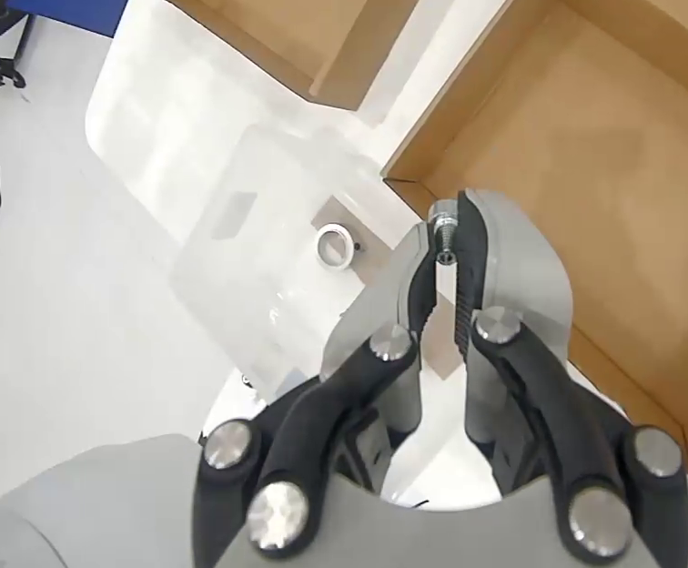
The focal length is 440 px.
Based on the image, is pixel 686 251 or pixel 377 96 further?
pixel 377 96

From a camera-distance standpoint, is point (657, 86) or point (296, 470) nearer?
point (296, 470)

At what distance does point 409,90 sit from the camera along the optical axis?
1.307 ft

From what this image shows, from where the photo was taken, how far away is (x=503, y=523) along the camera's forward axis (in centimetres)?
6.1

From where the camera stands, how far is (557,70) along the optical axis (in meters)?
0.32

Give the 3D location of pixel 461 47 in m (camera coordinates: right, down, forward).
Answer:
(0.109, -0.216, 0.364)

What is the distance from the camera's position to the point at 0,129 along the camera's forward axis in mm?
2250

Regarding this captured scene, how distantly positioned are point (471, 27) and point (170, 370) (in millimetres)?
1641

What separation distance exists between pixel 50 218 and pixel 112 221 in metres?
0.43

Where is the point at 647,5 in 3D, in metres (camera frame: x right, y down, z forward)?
(0.197, -0.181, 0.228)

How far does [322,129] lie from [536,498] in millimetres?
443

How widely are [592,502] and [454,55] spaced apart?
39.9cm

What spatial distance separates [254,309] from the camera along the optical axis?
0.49 metres

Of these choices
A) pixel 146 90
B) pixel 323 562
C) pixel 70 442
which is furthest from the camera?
pixel 70 442

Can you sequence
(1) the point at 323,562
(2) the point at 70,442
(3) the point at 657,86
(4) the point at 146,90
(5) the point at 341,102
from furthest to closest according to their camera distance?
(2) the point at 70,442
(4) the point at 146,90
(5) the point at 341,102
(3) the point at 657,86
(1) the point at 323,562

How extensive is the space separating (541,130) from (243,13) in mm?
378

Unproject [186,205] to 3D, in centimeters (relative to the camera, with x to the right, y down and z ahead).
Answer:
(-19.2, -10.0, 58.3)

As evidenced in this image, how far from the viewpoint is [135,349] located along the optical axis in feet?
6.01

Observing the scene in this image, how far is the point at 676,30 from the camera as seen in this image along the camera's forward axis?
22.5 cm

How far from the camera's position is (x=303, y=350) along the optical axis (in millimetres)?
496

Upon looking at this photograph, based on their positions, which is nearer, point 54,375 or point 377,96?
point 377,96

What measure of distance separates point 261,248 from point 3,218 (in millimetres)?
2329

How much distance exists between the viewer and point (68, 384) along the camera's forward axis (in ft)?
6.88
